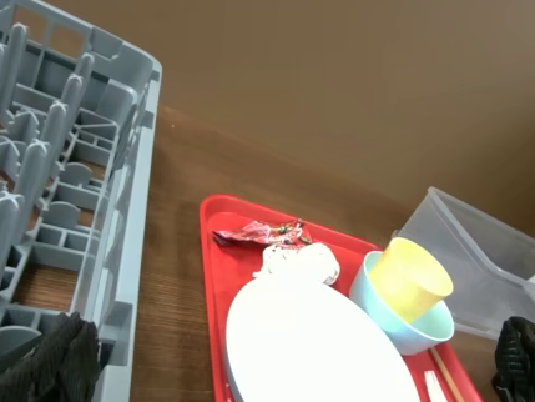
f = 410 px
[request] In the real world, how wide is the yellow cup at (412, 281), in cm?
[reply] 6.7 cm
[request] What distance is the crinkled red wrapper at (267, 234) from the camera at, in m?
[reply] 0.439 m
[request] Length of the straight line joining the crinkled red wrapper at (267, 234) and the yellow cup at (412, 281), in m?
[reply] 0.158 m
